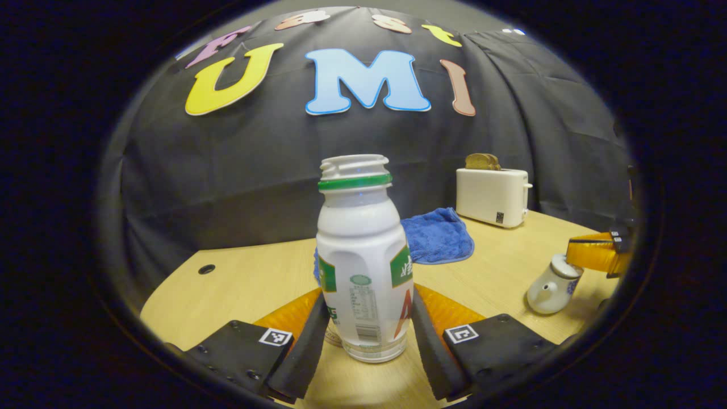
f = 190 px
deeper object, the point at [419, 163] vs the point at [320, 105] - The point at [419, 163].
nearer to lens (the point at [279, 324] / the point at [362, 134]) - The point at [279, 324].
the point at [422, 283]/the point at [378, 335] farther from lens - The point at [422, 283].
